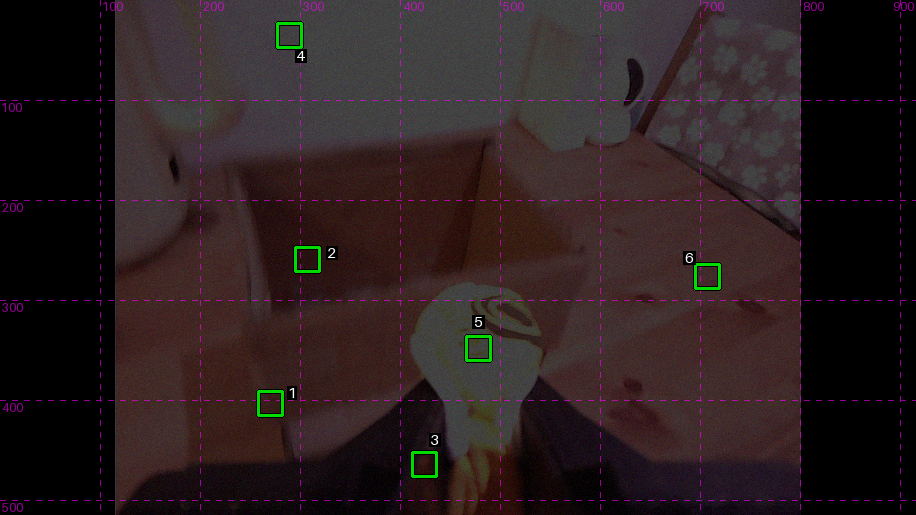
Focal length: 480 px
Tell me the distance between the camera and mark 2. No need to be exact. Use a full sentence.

The image puts mark 2 at a depth of 29 centimetres.

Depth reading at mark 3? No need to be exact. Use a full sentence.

Measured from the camera, mark 3 is 8 centimetres away.

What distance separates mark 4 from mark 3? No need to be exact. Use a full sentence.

Mark 4 and mark 3 are 51 centimetres apart.

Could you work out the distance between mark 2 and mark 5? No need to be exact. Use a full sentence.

The direct distance between mark 2 and mark 5 works out to 21 centimetres.

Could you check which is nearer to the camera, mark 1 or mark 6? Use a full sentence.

Of mark 1 and mark 6, nearest the camera position is mark 1.

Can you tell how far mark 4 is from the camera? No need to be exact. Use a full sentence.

From the lens, mark 4 is about 48 centimetres away.

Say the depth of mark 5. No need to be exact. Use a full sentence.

In camera coordinates, mark 5 has a depth of 10 centimetres.

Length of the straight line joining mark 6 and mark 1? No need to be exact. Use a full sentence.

From mark 6 to mark 1 it is 45 centimetres.

